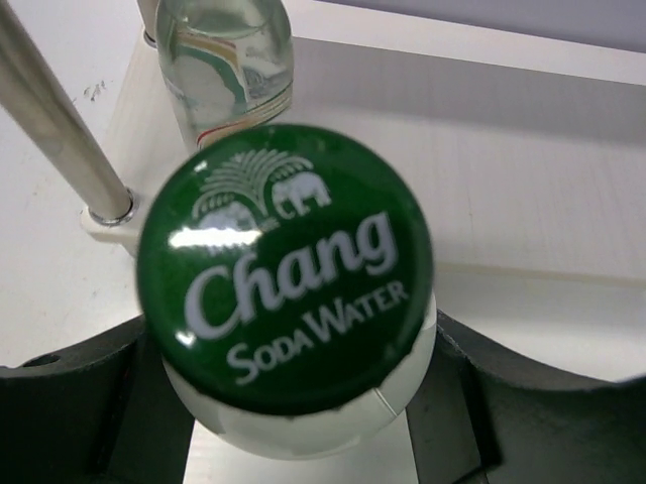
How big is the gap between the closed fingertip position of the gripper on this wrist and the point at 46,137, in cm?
14.1

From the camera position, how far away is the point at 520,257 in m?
0.281

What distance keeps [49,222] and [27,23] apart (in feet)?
0.747

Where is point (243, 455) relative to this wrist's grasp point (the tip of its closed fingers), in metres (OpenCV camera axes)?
(-0.047, 0.127, 0.120)

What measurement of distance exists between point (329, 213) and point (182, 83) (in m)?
0.146

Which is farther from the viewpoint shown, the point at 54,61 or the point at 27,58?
the point at 54,61

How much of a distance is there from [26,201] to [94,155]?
0.553 ft

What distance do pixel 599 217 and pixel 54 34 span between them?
0.523 meters

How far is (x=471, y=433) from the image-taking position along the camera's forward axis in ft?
0.228

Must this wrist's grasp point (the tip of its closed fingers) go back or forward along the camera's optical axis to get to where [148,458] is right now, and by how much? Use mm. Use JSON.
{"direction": "back", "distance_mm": 62}

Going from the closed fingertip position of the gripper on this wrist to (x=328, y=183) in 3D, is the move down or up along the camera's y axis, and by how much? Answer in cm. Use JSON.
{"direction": "up", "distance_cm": 3.0}

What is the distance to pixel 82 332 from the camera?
288 millimetres

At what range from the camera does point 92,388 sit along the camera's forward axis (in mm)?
65

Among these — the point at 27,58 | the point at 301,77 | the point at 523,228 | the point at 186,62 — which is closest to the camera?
the point at 27,58

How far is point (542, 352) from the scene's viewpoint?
32.3cm

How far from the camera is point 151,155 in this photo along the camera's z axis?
0.909ft

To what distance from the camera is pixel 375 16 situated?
45.0cm

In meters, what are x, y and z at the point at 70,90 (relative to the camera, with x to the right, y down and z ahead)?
(-0.236, -0.145, 0.366)

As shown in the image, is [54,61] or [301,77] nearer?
[301,77]

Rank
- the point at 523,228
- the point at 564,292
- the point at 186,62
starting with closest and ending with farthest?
the point at 186,62, the point at 523,228, the point at 564,292

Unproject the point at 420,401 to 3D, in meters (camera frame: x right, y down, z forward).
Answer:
(0.027, 0.043, 0.106)

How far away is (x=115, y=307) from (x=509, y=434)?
304 millimetres

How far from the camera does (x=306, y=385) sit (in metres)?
0.069

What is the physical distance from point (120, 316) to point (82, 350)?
9.38 inches

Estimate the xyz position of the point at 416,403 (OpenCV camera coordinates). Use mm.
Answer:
(26, 44, 109)

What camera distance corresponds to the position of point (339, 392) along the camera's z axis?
70 millimetres

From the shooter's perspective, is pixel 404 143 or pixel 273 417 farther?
pixel 404 143
